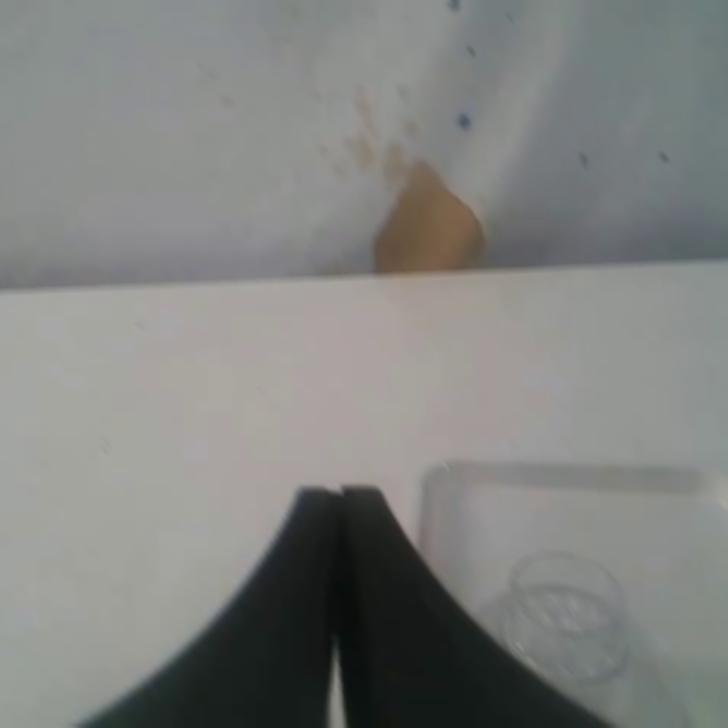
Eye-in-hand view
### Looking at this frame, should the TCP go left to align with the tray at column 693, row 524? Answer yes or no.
no

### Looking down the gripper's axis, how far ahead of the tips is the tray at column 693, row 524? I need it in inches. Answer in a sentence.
The approach depth from the fingertips to the tray at column 693, row 524 is about 9.0 inches.

